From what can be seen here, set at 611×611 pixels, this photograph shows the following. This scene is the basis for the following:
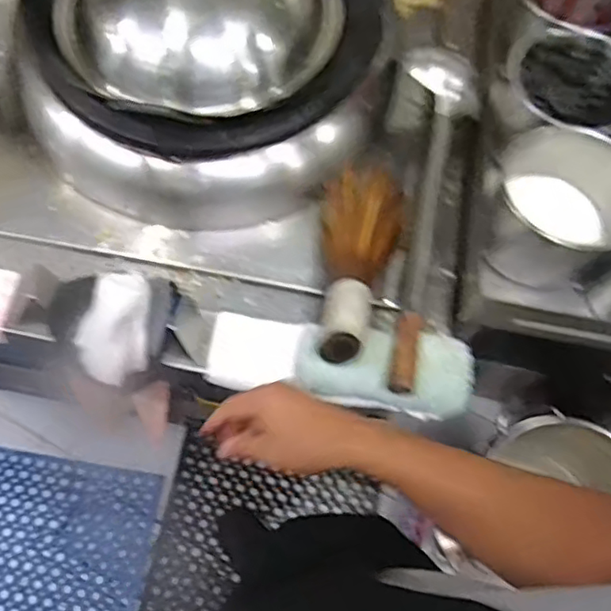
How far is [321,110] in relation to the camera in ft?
2.74

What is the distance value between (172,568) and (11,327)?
903mm

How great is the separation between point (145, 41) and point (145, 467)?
0.99m

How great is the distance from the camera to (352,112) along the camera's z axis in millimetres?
888

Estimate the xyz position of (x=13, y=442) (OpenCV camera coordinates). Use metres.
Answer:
(-0.771, 0.360, 1.493)

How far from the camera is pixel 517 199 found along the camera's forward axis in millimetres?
814

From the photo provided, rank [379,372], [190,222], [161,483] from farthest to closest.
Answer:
[161,483], [190,222], [379,372]

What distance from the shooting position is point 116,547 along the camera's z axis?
4.608ft

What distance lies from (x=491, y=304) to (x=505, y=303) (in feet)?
0.05

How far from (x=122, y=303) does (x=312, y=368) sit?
231mm

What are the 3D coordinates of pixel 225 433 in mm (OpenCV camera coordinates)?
(-79, 125, 581)

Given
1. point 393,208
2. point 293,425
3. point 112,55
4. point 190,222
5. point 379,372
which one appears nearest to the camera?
point 293,425

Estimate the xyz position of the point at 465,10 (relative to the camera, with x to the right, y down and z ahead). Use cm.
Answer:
(24.0, -45.3, 108.3)

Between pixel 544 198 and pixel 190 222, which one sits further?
pixel 190 222

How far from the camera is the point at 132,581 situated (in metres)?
1.36

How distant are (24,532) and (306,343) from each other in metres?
1.09

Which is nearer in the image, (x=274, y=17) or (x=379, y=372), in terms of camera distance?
(x=379, y=372)

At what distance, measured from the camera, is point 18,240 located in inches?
33.12

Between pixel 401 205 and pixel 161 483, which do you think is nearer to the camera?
pixel 401 205

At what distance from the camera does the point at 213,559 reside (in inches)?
53.98

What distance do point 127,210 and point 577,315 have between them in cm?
60.0

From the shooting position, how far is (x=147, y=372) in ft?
2.27

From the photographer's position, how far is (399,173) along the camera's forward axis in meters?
0.99
